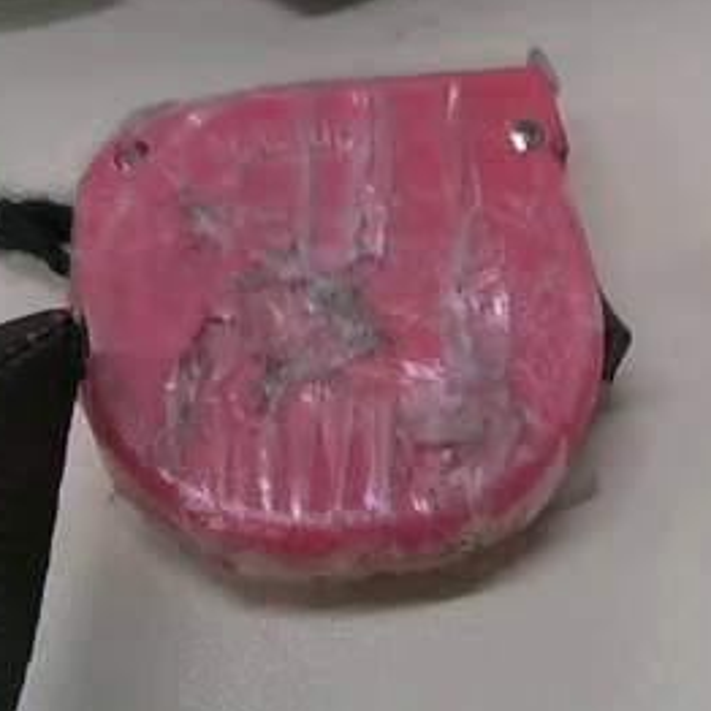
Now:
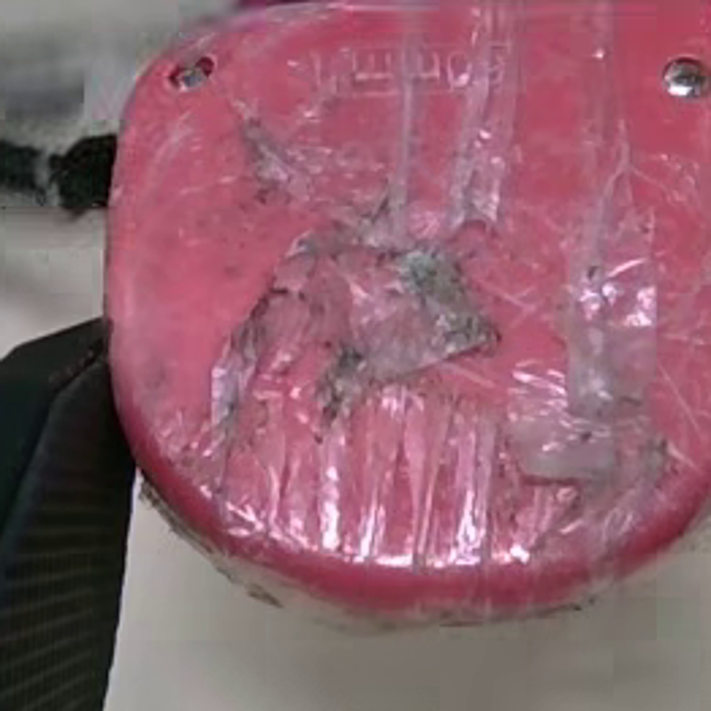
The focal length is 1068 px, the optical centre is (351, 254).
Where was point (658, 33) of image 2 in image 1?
moved
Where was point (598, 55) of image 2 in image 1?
moved
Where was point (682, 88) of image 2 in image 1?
moved
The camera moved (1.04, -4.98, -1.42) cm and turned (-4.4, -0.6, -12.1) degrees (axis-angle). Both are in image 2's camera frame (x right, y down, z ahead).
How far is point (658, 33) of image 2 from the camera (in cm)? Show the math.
Same point in image 1: it moved, so can't triangulate
Estimated depth ≈ 10.2 cm
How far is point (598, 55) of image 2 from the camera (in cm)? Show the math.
Same point in image 1: it moved, so can't triangulate
Estimated depth ≈ 10.1 cm
